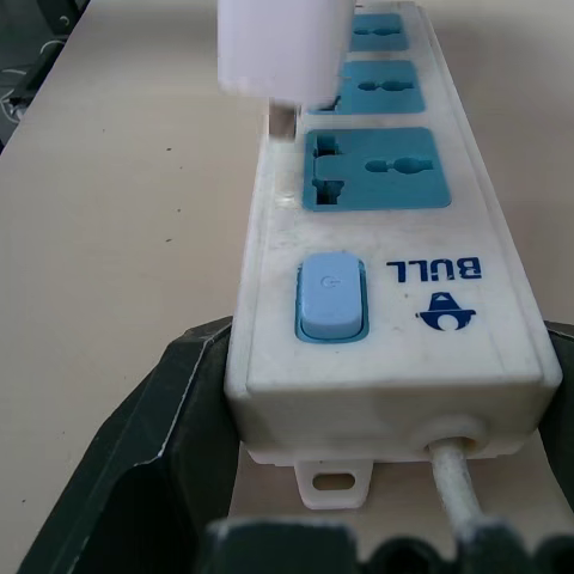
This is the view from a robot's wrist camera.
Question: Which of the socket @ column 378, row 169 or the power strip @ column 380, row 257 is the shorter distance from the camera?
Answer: power strip

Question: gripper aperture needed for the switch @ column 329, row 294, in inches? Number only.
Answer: 0.5

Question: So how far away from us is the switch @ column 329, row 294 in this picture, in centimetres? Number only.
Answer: 7.9

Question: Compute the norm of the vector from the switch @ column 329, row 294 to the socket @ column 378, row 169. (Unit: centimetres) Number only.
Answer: 4.2

